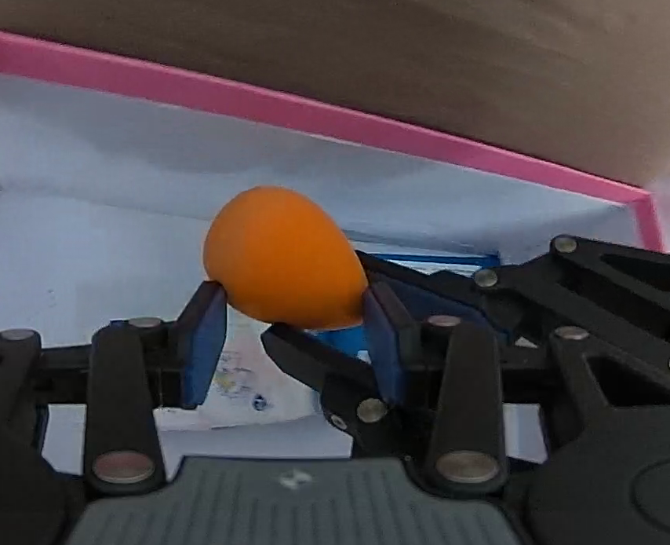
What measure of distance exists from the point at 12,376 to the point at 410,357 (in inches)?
2.65

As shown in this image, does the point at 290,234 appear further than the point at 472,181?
No

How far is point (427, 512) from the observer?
0.060 m

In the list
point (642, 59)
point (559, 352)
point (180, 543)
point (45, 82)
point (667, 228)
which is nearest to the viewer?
point (180, 543)

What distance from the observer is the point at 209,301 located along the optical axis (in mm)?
124

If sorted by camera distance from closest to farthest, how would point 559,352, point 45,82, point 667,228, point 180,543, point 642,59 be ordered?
point 180,543 → point 559,352 → point 45,82 → point 642,59 → point 667,228

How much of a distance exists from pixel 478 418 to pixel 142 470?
43 mm

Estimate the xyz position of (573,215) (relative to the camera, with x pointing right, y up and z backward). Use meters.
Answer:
(0.118, 0.024, -0.273)

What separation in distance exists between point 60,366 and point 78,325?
5.78 inches

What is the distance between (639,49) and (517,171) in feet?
0.225

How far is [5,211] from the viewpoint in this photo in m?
0.214

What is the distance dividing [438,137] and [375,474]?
0.148 meters

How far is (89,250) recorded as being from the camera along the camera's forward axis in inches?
9.06

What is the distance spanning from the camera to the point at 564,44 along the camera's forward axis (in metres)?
0.175

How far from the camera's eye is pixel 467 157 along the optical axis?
208mm

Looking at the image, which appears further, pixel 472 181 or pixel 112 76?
pixel 472 181

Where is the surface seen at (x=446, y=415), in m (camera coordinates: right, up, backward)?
(0.015, -0.020, -0.077)

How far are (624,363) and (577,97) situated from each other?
145 mm

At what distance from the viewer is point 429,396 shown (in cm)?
10.4

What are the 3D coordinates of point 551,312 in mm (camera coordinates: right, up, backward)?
(57, -12, -148)

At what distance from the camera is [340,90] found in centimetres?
17.4

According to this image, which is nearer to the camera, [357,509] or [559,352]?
[357,509]

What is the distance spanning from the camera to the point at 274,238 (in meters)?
0.141
